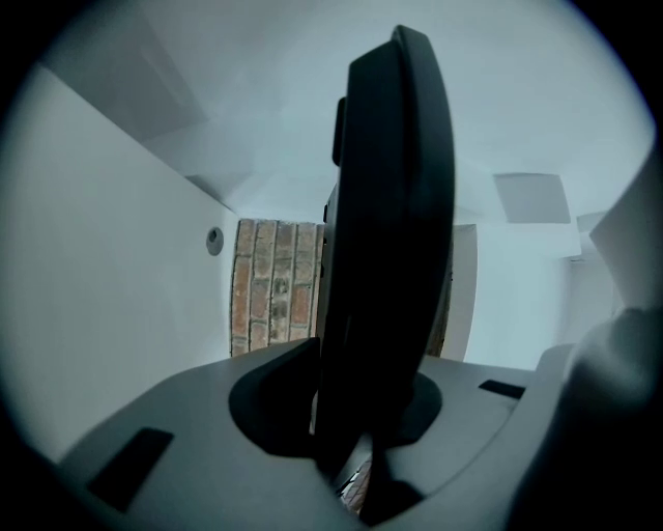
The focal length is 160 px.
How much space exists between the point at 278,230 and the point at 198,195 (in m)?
0.230

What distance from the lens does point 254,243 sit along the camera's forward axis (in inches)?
17.03

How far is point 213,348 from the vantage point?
33.4 cm

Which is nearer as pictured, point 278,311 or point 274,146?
point 274,146

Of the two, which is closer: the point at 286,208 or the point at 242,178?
the point at 242,178

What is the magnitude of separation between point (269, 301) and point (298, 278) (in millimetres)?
110

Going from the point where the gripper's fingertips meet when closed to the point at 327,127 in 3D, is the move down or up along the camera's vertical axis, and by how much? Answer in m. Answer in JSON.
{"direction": "up", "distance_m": 0.227}

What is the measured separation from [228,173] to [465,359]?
743mm

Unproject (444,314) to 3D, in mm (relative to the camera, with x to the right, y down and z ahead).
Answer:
(414, 182, 492)

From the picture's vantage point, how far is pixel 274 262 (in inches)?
17.25

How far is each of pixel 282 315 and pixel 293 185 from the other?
13.77 inches

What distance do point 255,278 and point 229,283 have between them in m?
0.082

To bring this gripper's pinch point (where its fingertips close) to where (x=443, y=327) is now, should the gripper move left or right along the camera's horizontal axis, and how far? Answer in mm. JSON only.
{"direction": "right", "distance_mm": 408}

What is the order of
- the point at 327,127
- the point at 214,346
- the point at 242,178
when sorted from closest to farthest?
the point at 327,127, the point at 242,178, the point at 214,346

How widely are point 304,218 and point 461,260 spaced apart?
19.57 inches

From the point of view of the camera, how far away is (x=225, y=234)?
1.206 feet

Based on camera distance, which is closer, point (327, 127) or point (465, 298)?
point (327, 127)

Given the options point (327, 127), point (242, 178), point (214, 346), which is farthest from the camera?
point (214, 346)

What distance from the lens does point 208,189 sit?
27.3cm

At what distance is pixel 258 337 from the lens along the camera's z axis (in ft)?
1.394

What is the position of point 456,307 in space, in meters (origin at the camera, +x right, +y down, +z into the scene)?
(0.383, 0.130, 0.403)

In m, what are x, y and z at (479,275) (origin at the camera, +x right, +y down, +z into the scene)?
(0.418, 0.028, 0.351)

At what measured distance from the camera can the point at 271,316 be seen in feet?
1.419

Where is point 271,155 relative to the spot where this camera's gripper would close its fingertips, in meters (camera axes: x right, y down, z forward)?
(-0.102, -0.224, 0.094)

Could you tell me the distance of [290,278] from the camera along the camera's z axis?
17.42 inches

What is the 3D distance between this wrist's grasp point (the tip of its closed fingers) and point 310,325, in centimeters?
36.5

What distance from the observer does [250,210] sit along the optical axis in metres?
0.381
